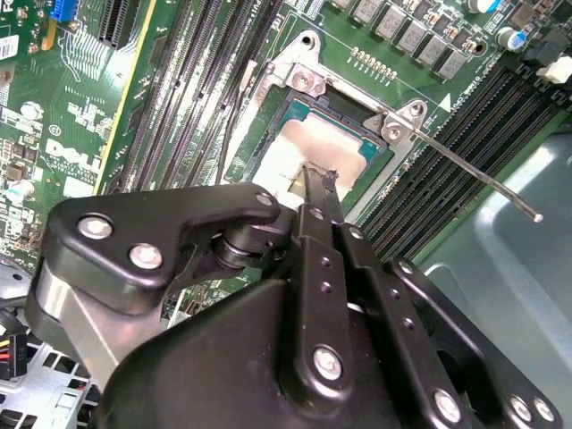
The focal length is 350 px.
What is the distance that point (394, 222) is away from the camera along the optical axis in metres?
0.187

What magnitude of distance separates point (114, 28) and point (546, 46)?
0.157 m

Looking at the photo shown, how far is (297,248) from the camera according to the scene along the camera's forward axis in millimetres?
96

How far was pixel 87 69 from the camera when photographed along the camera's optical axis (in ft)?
0.478

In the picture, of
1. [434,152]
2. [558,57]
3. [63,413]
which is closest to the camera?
[558,57]

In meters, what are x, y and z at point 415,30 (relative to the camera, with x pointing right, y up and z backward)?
(0.049, 0.068, -0.131)

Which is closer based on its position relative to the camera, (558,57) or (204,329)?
(204,329)

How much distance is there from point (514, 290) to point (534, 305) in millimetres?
11

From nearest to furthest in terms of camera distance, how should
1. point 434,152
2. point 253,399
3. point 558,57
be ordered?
point 253,399, point 558,57, point 434,152

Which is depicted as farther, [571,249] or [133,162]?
[133,162]

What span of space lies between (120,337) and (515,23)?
16.7 cm

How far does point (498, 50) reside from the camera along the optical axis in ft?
0.463

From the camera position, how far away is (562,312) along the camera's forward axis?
5.18 inches

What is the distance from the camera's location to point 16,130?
0.160 m

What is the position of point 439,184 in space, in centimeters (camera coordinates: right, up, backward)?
(7.6, 1.4, -17.3)

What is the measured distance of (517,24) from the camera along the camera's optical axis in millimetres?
134

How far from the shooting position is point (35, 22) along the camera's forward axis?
11.8 centimetres

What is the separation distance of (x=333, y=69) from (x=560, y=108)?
99 millimetres

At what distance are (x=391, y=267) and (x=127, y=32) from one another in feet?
0.427

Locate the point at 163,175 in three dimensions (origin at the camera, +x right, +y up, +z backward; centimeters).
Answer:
(-5.9, 1.8, -17.0)

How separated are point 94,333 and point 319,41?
127 mm

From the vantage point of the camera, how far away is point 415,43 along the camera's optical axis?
0.134m
